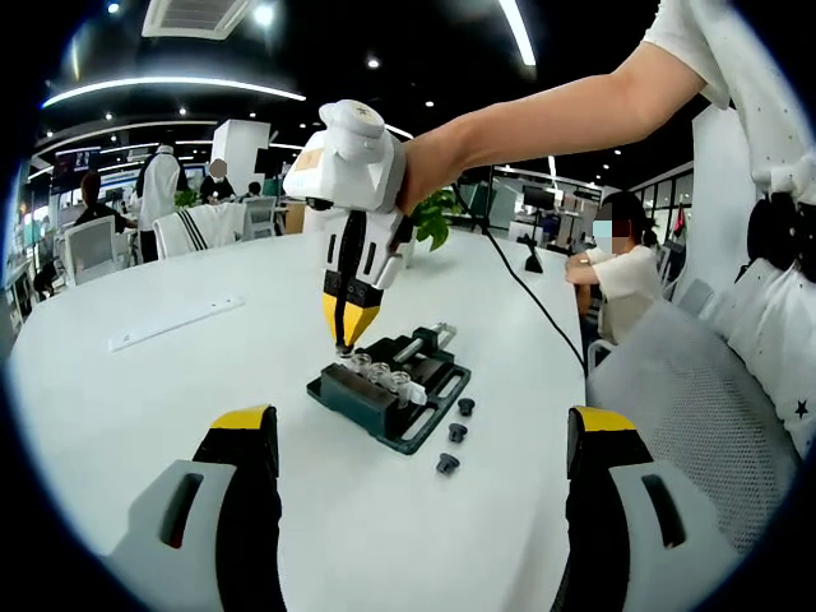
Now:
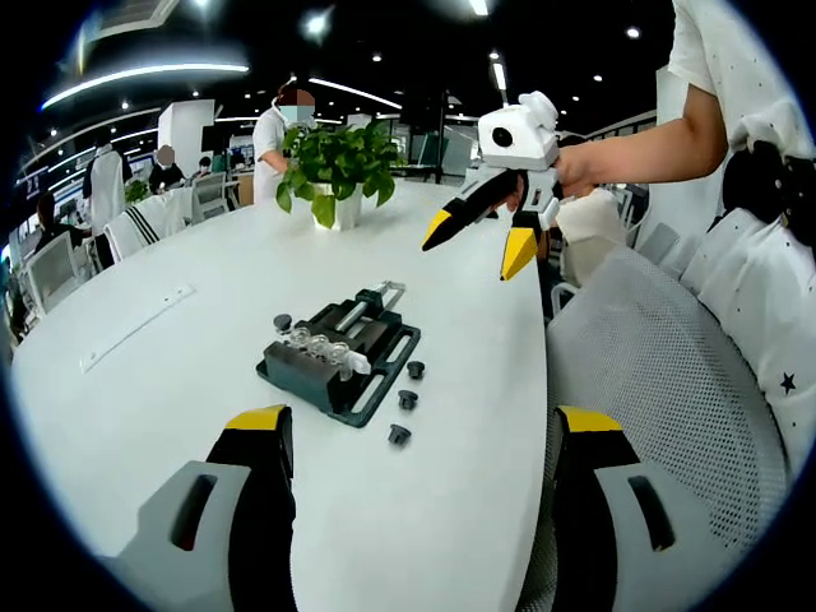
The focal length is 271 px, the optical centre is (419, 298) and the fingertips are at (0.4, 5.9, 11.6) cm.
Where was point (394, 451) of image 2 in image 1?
[441, 480]
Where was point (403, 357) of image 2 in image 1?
[454, 394]
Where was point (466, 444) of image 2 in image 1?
[508, 479]
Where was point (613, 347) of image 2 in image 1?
[649, 395]
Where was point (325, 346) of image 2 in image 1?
[386, 373]
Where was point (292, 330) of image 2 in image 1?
[353, 355]
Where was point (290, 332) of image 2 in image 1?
[350, 356]
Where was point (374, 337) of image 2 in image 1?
[428, 372]
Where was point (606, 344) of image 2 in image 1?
[642, 393]
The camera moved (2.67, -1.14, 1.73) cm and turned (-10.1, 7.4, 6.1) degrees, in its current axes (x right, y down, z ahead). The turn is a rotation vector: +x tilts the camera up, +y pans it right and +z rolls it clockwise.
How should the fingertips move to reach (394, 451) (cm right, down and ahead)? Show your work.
Same point in image 1: (441, 480)
Lens distortion: too large to triangulate
Depth ≈ 20.0 cm
Right of the camera ≈ -2.1 cm
Down from the camera ≈ 12.7 cm
From the fingertips = (right, down, depth) - fingertips = (-2.1, 12.7, 20.0) - (0.4, 5.9, 11.6) = (-2.5, 6.8, 8.4) cm
Between the fingers? no
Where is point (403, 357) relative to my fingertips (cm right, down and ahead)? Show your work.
Same point in image 1: (454, 394)
Lens distortion: too large to triangulate
Depth ≈ 29.2 cm
Right of the camera = (x - centre x) · depth / focal length = (403 - 419) · 29.2 / 271 = -1.7 cm
Down from the camera = (y - centre y) · depth / focal length = (357 - 298) · 29.2 / 271 = 6.4 cm
From the fingertips = (right, down, depth) - fingertips = (-1.7, 6.4, 29.2) - (0.4, 5.9, 11.6) = (-2.1, 0.5, 17.6) cm
Between the fingers? no
